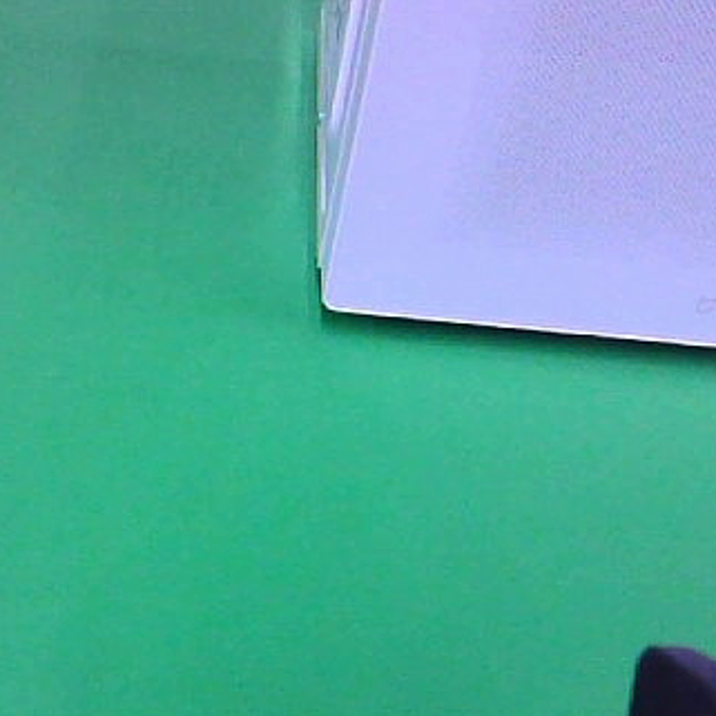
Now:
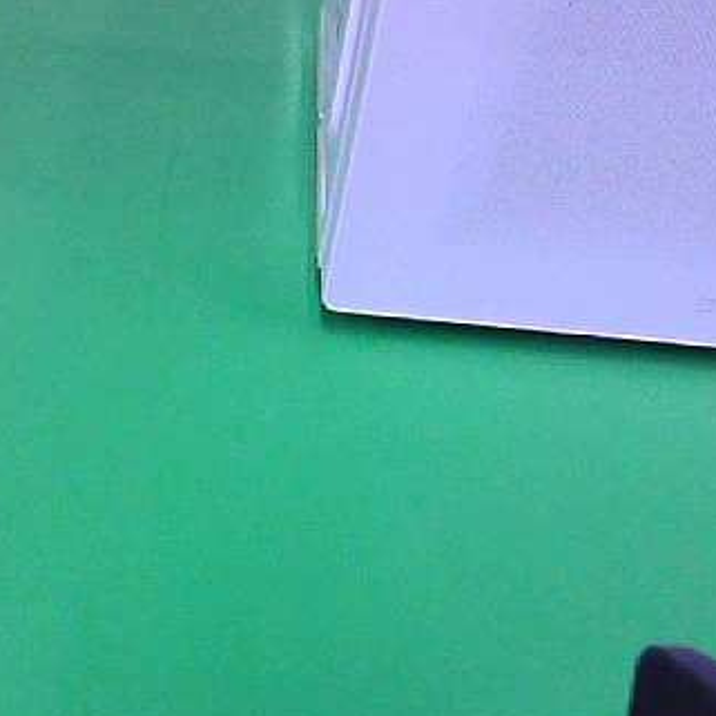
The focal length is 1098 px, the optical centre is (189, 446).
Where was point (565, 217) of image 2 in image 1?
[566, 216]
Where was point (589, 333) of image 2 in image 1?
[591, 333]
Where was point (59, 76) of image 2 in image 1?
[58, 76]
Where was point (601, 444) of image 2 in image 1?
[601, 444]
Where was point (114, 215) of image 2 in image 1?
[114, 214]
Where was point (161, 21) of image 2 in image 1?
[161, 20]
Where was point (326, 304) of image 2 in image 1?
[327, 304]
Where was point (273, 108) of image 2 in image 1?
[273, 107]
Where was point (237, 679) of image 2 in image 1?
[237, 679]
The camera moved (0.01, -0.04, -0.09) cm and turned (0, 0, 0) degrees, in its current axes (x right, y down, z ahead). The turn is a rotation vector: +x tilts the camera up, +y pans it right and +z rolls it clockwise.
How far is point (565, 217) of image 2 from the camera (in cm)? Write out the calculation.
In image 1: (566, 216)
Lens distortion: small
With the camera's turn undone = (566, 216) rotated by (0, 0, 0) degrees = (566, 216)
Parallax in x = 566 - 565 = 1 px, too small to triangulate
Depth ≈ 50.2 cm
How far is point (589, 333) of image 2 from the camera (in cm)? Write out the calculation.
In image 1: (591, 333)
Lens distortion: small
With the camera's turn undone = (591, 333) rotated by (0, 0, 0) degrees = (591, 333)
Parallax in x = 591 - 589 = 2 px, too small to triangulate
Depth ≈ 55.1 cm
